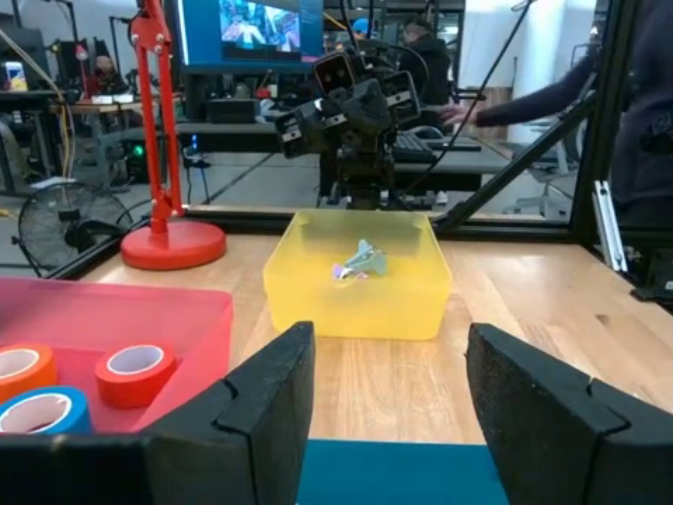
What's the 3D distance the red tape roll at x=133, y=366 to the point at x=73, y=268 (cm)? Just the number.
27.9
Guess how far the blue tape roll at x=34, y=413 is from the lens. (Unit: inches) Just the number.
12.5
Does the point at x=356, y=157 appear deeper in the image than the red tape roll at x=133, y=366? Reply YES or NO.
YES
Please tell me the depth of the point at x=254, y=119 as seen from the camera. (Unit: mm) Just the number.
1128
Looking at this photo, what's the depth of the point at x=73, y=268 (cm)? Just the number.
58.7
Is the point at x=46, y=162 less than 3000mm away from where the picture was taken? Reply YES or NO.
NO
